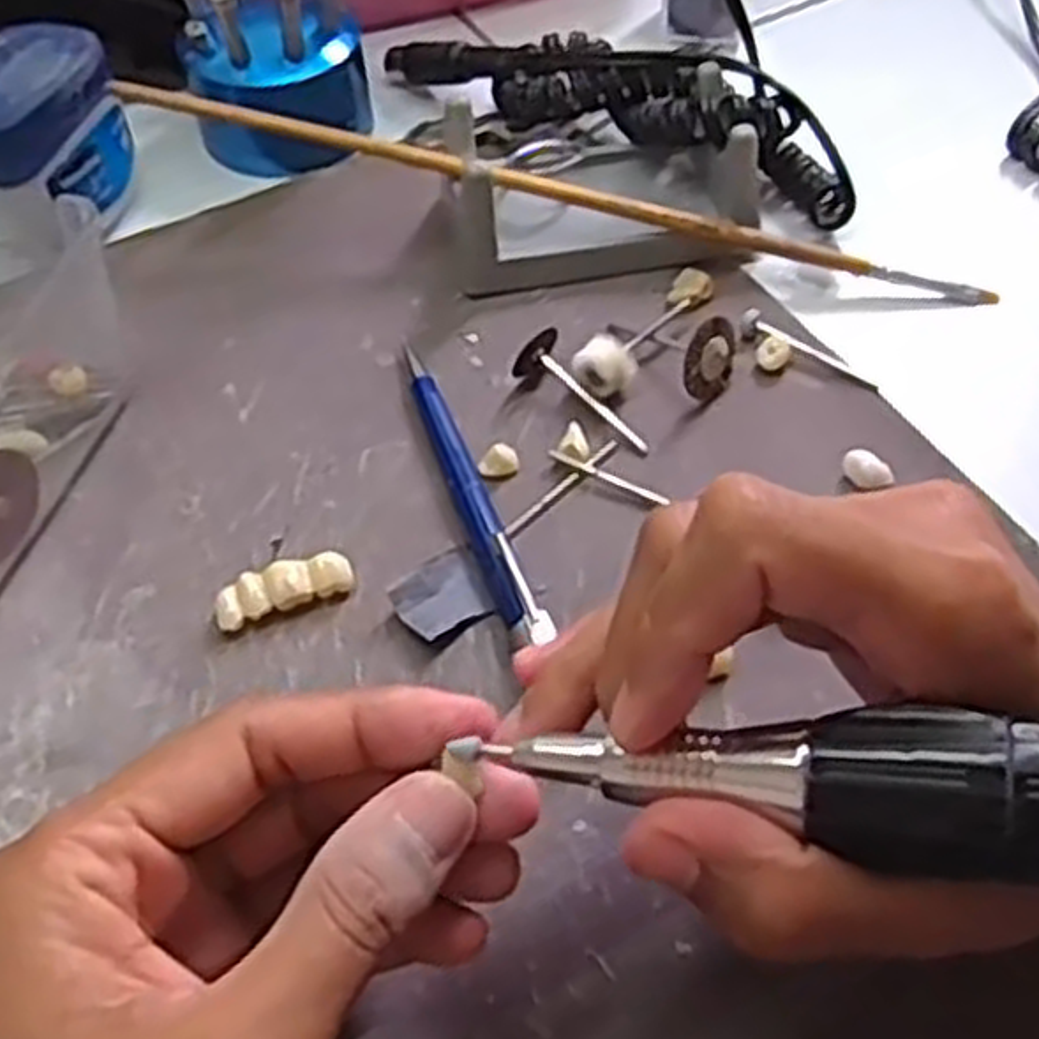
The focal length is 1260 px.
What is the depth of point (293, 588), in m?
0.31
